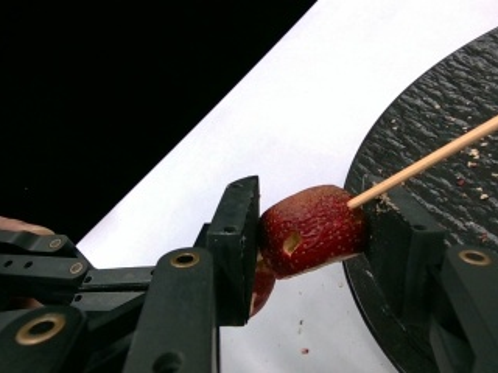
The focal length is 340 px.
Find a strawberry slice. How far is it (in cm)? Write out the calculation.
Pixel: (310, 230)
Edges: (260, 245), (361, 212)
Size in pixels = sqrt((361 - 260)**2 + (245 - 212)**2) = 106 px
Physical size ~ 3.0 cm
Depth = focal length * physical size / size in pixels = 340 * 3.0 / 106 = 9.6 cm
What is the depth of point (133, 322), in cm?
6.5
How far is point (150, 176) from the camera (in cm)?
43.1
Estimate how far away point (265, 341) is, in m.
0.174
